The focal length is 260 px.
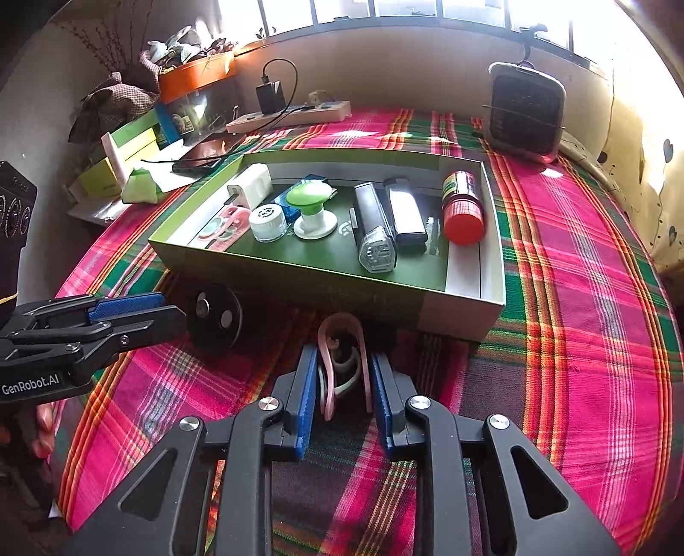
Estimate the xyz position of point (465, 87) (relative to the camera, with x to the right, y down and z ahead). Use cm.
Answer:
(24.8, -39.6, 36.5)

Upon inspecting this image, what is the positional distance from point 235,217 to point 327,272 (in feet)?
0.377

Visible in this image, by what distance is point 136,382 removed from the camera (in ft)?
0.428

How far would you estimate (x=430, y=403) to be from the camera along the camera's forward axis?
0.254ft

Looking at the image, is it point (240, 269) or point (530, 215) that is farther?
point (530, 215)

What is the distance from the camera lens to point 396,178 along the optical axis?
0.212 meters

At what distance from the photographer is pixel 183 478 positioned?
0.043 m

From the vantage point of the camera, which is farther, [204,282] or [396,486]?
[204,282]

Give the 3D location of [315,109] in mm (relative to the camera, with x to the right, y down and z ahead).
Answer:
(-45, -320, 394)

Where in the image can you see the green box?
(299, 265)

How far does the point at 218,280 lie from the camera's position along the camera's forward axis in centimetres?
16.8

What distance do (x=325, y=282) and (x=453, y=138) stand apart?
0.329 metres

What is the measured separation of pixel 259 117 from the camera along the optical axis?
430 mm

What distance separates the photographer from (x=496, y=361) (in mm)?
116

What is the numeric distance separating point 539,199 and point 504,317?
16.7 cm

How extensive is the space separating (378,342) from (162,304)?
0.471ft

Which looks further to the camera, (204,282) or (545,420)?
(204,282)

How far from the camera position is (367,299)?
4.94 inches

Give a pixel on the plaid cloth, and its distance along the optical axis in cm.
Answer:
(556, 342), 11.3 cm
